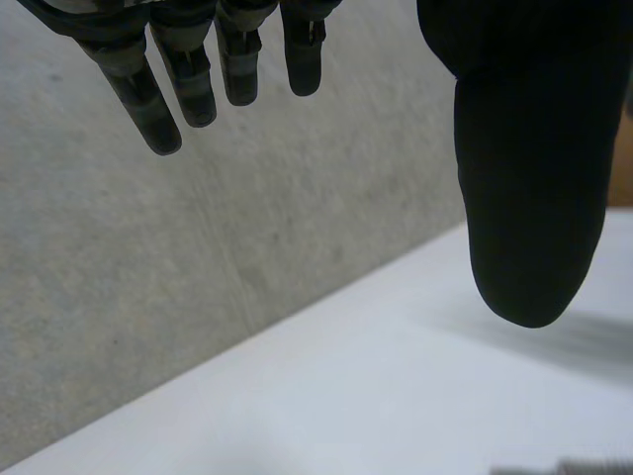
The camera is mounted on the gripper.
### Camera-to-point (449, 174) range (millimeters)? Digits only.
932

### Camera-to-point (18, 81) range (millimeters)? Digits only.
527

### Camera-to-point (416, 148) range (millimeters)? Digits only.
880

### Camera-to-point (569, 434) range (millimeters)? Digits only.
311

### Camera-to-point (431, 285) range (millimeters)? Digits only.
662

